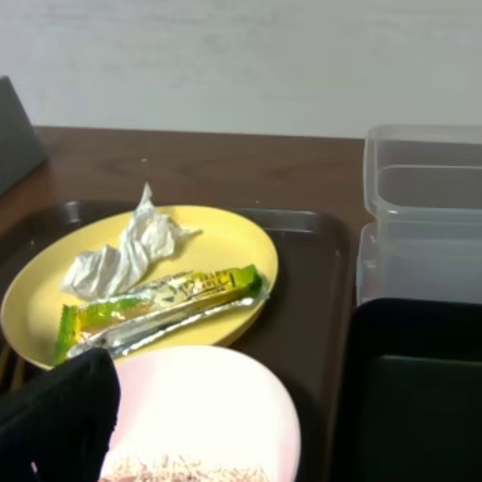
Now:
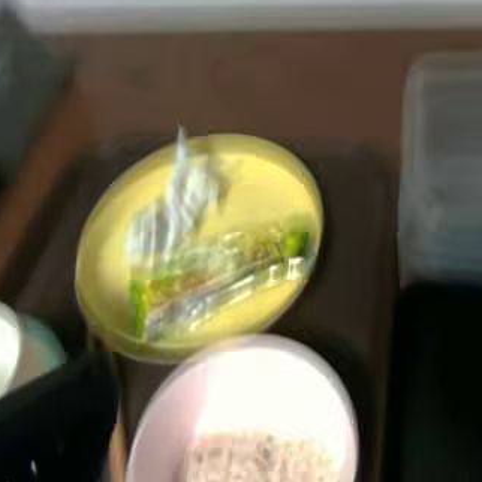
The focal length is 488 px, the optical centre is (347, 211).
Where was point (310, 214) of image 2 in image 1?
[266, 264]
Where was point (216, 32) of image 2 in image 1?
[194, 139]
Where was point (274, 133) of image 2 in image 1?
[238, 209]
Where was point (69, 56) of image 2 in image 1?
[49, 147]
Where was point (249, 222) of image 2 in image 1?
[203, 269]
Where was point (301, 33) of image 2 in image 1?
[272, 144]
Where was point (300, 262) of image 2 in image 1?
[250, 303]
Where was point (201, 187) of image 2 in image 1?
[160, 232]
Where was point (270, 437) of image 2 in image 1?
[195, 468]
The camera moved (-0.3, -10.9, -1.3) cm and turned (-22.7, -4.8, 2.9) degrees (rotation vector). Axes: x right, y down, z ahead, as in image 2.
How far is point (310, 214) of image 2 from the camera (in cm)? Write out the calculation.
In image 1: (266, 264)
Lens distortion: small
With the camera's turn undone = (266, 264) rotated by (22.7, 4.8, -2.9) degrees = (304, 70)
Parallax in y = 70 - 214 = -144 px
Pixels from centre = 70 - 211 = -141 px
Depth = (focal length * move down - pixels from centre * move ahead) / parallax = (488 * (-10.9) - (-141) * (-1.3)) / (-144) = (-5319.2 - 183.3) / (-144) = -5502.5 / (-144) = 38.2 cm
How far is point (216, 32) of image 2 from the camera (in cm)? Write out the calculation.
In image 1: (194, 139)
Lens distortion: small
With the camera's turn undone = (194, 139) rotated by (22.7, 4.8, -2.9) degrees = (210, -70)
Parallax in y = -70 - 32 = -102 px
Pixels from centre = -70 - 211 = -281 px
Depth = (focal length * move down - pixels from centre * move ahead) / parallax = (488 * (-10.9) - (-281) * (-1.3)) / (-102) = (-5319.2 - 365.3) / (-102) = -5684.5 / (-102) = 55.7 cm
